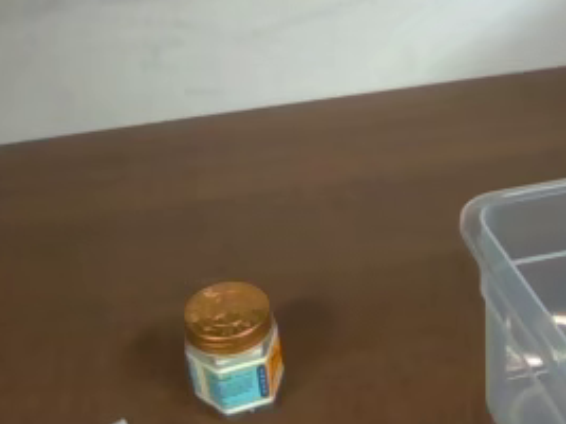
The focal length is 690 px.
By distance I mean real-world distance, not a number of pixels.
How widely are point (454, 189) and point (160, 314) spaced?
0.218 meters

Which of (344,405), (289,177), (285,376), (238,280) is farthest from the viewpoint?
(289,177)

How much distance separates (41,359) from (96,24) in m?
0.329

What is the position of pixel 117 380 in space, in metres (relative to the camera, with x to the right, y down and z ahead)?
(-0.086, 0.087, 0.355)

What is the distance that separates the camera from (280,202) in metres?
0.488

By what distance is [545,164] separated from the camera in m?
0.493

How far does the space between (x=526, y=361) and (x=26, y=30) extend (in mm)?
517

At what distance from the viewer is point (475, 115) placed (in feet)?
1.883

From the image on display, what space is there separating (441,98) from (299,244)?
0.807 feet

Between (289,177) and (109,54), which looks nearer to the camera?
(289,177)

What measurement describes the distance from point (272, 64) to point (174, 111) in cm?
10.1

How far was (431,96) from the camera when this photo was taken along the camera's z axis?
61.4 centimetres

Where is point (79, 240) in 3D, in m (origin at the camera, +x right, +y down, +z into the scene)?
(-0.143, 0.020, 0.477)

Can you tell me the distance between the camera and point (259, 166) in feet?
1.772

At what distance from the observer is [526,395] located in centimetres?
25.7

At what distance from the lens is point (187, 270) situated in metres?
0.432

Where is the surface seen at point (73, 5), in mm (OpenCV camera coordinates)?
(-182, -179, 581)

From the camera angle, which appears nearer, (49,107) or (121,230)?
(121,230)

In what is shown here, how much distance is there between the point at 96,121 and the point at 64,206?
140mm

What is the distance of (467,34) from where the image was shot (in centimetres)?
62.2

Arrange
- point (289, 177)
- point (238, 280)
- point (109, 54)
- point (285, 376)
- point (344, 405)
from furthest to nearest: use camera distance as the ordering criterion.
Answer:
1. point (109, 54)
2. point (289, 177)
3. point (238, 280)
4. point (285, 376)
5. point (344, 405)

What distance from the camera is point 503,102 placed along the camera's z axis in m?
0.588
